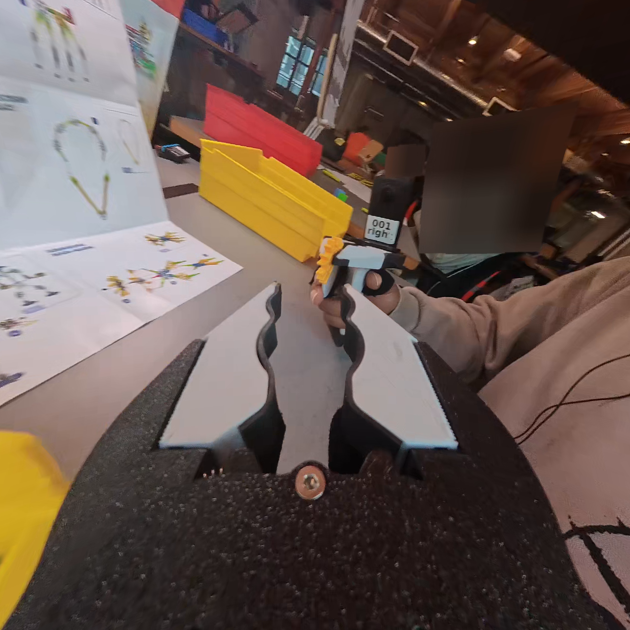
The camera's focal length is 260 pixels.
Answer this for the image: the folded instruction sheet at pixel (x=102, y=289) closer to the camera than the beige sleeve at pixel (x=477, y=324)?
yes
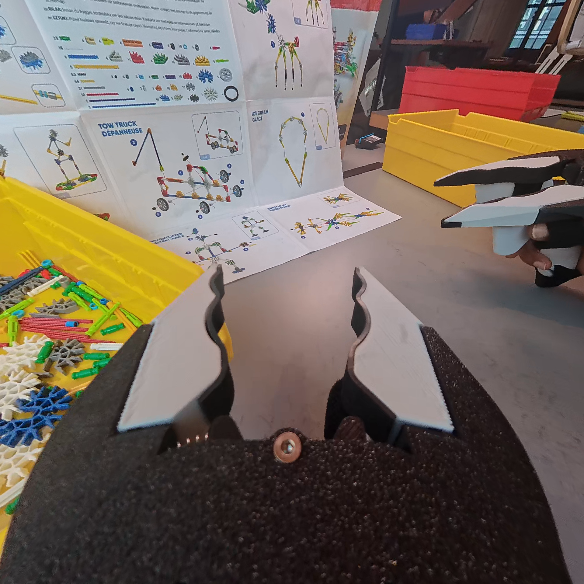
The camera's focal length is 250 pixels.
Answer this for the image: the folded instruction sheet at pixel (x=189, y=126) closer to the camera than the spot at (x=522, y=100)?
yes
